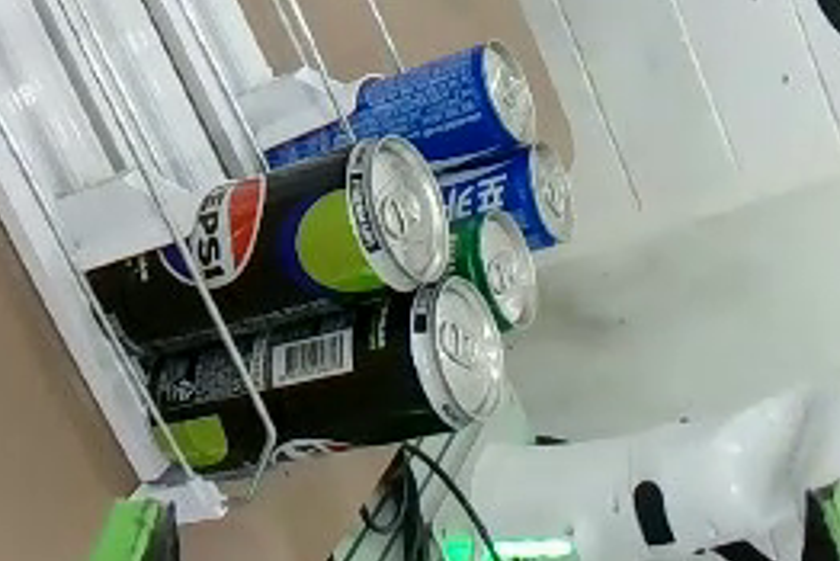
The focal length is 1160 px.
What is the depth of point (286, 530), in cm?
53.6
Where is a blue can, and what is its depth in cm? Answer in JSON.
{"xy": [460, 104], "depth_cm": 52.4}
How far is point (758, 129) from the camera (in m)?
1.91
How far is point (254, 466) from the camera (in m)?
0.44
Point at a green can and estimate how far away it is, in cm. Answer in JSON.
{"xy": [488, 242], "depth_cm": 46.9}
